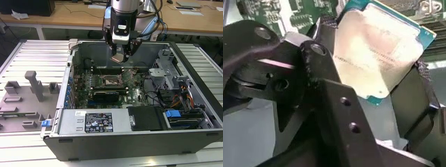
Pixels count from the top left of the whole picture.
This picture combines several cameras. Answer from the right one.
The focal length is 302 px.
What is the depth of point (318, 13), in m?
0.297
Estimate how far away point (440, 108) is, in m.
0.123
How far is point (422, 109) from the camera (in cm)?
12.7
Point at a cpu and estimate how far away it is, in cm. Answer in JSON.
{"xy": [381, 51], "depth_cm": 14.3}
